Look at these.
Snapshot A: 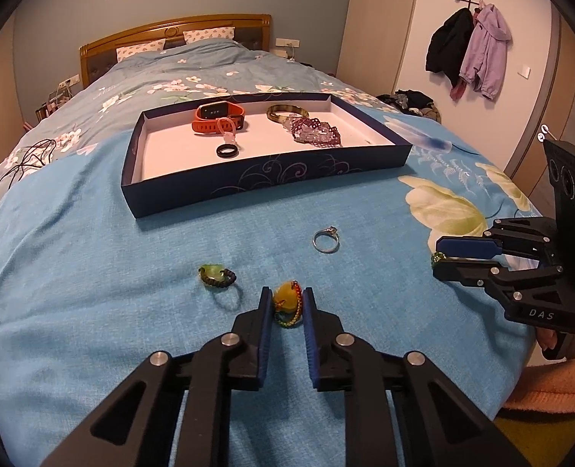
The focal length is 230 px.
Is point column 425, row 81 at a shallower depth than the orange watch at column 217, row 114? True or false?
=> False
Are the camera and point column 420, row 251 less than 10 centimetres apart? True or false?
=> False
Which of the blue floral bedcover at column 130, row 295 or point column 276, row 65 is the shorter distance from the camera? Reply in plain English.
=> The blue floral bedcover at column 130, row 295 is closer.
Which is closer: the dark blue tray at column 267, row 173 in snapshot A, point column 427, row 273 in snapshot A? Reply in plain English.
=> Point column 427, row 273 in snapshot A is the nearer one.
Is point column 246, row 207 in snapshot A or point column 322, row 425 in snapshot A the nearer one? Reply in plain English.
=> It's point column 322, row 425 in snapshot A.
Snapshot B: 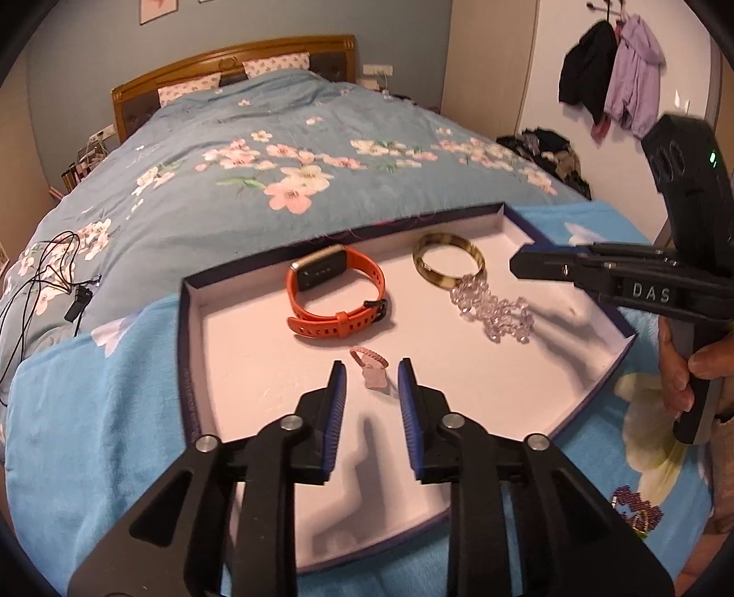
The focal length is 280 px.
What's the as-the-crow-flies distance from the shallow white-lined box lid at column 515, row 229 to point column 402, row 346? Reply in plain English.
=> Looks like 18 centimetres.
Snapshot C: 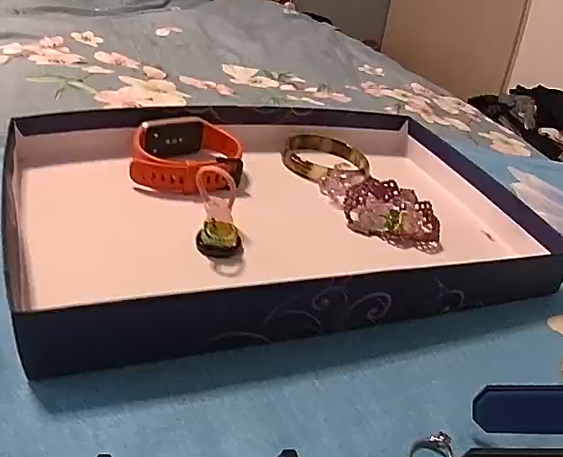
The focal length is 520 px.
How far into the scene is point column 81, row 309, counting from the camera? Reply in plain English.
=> Close to 16 centimetres.
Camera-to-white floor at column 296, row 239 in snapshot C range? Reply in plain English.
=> Maybe 27 centimetres.
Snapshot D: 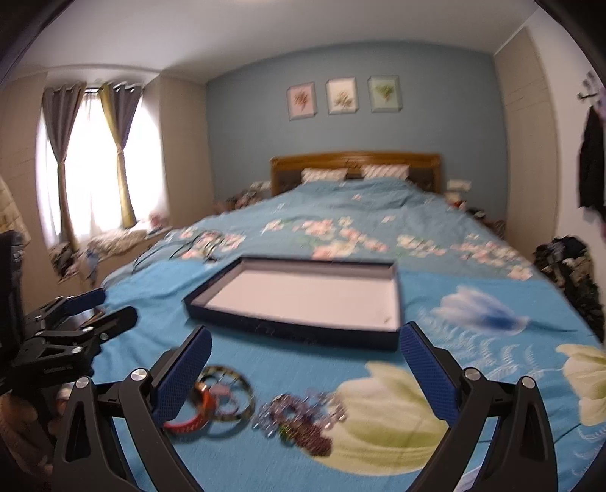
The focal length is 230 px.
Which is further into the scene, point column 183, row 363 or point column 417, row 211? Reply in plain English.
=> Point column 417, row 211 is further away.
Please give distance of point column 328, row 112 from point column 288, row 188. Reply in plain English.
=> About 96 centimetres apart.
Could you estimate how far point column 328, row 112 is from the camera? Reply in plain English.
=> Looks like 209 centimetres.
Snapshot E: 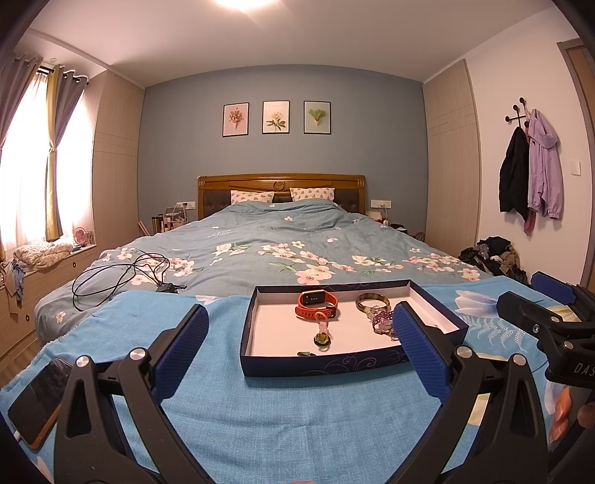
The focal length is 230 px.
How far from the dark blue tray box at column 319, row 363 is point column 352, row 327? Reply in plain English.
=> The distance is about 12 centimetres.
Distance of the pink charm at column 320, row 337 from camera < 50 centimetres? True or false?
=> True
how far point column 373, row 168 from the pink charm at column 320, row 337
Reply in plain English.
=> It's about 246 centimetres.
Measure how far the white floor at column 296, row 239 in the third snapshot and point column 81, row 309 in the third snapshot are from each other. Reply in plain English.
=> It comes to 14 centimetres.
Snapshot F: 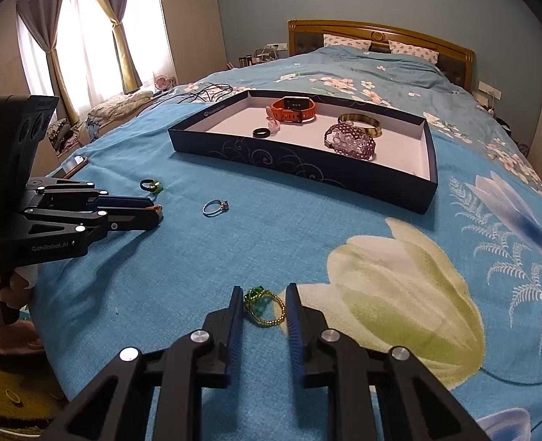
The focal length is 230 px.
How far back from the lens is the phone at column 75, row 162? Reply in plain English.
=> It's about 32 centimetres away.
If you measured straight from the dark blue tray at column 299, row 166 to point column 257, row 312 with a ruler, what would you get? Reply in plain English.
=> roughly 13 centimetres
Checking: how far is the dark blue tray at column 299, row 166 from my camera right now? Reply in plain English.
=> It's roughly 20 centimetres from the lens.
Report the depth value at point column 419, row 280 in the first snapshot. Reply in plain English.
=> It's 15 centimetres away.
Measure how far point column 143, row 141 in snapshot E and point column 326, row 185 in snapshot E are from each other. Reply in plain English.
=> About 237 centimetres, straight-line.
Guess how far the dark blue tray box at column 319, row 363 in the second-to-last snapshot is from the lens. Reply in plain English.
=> Close to 22 centimetres.
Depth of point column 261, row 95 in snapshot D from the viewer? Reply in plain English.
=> Looks like 222 centimetres.
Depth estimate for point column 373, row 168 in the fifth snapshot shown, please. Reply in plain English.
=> It's roughly 241 centimetres from the lens.
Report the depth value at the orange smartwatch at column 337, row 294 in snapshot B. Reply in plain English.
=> Depth: 20 centimetres.
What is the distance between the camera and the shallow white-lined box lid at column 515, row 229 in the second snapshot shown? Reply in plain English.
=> Close to 25 centimetres.
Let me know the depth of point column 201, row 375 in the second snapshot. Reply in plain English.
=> Looks like 15 centimetres.
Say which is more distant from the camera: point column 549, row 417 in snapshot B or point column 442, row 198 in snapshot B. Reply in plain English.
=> It's point column 442, row 198 in snapshot B.
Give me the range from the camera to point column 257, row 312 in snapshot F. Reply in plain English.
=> Looks like 12 centimetres.
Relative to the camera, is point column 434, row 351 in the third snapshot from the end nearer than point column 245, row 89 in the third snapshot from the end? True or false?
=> True
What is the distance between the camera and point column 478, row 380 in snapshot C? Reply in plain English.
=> Estimated at 21 centimetres.
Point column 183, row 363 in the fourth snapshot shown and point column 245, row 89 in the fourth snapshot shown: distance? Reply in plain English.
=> approx 313 centimetres
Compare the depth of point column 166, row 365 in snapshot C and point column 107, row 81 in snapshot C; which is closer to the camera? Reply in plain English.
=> Point column 166, row 365 in snapshot C is closest.
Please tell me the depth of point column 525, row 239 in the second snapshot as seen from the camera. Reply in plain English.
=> About 24 centimetres from the camera.
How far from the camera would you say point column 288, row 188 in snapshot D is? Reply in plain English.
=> Point column 288, row 188 in snapshot D sits about 245 centimetres away.
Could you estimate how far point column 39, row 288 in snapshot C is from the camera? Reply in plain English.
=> The depth is 20 centimetres.
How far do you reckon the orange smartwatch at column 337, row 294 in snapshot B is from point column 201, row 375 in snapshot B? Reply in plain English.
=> 11 centimetres or so.
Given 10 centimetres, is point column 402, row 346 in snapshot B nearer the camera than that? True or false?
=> False
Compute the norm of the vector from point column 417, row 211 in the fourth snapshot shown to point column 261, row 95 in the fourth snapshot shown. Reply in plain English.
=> I get 226 centimetres.
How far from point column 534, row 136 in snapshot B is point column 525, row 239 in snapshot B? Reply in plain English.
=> roughly 156 centimetres
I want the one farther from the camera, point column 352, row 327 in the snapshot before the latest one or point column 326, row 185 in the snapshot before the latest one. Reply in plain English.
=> Point column 326, row 185 in the snapshot before the latest one is more distant.
